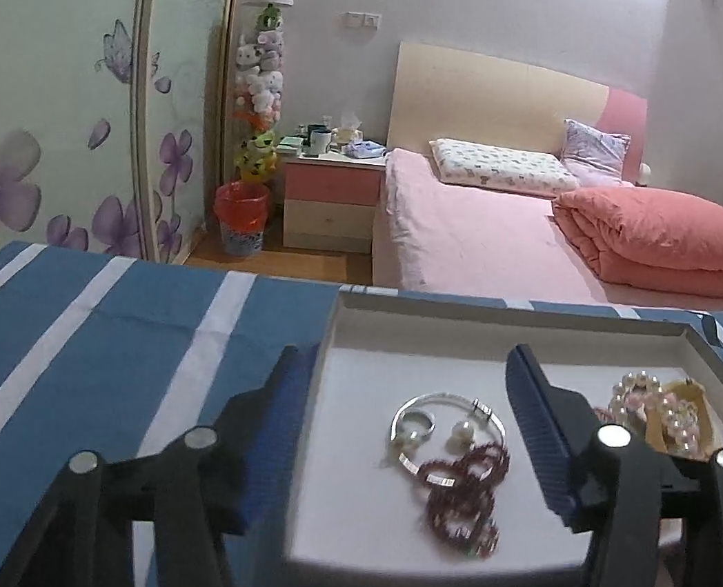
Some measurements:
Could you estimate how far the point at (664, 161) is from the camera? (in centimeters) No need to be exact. 206 cm.
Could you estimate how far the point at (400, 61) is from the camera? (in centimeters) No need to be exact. 183 cm.
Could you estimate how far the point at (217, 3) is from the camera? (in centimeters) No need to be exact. 156 cm.
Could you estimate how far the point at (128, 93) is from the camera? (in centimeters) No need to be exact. 112 cm.
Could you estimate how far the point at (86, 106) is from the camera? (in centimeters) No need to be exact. 92 cm.
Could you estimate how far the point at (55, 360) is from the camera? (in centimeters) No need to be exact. 25 cm.
